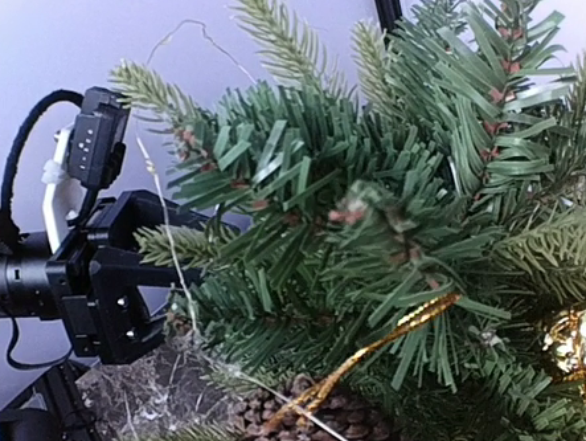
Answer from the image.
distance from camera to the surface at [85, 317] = 0.23 metres.
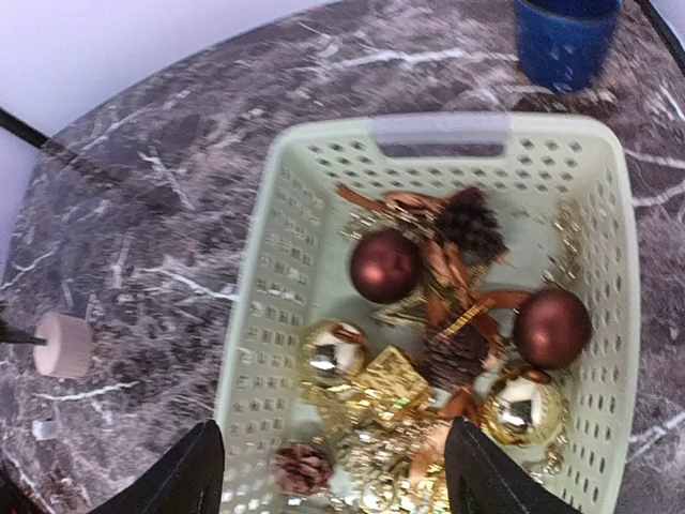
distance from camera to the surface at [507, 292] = 0.22 metres.
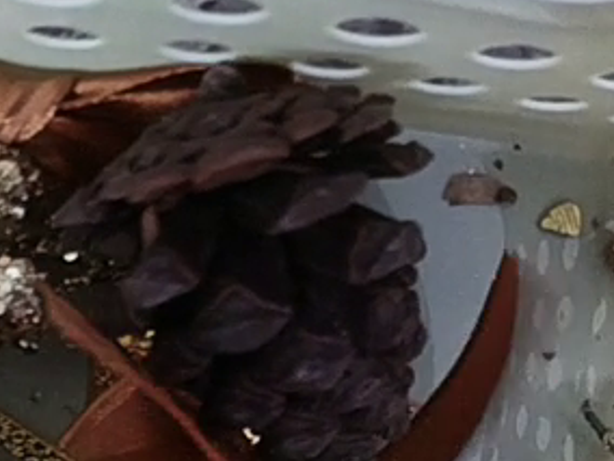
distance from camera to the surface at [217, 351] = 0.07 metres.
